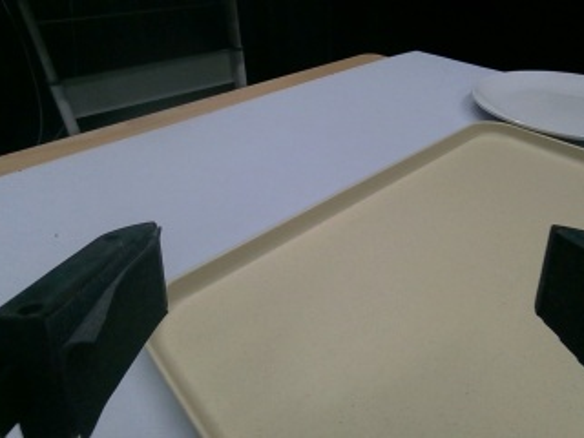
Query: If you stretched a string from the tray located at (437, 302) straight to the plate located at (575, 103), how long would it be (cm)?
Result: 37.6 centimetres
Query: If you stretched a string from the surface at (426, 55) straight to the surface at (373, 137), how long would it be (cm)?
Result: 33.7 centimetres
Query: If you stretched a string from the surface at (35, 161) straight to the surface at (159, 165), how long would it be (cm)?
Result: 18.0 centimetres
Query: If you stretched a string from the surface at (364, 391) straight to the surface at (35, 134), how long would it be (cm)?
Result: 167.7 centimetres
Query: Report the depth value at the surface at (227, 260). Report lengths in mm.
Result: 255 millimetres
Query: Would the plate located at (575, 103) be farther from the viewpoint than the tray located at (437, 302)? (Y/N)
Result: Y
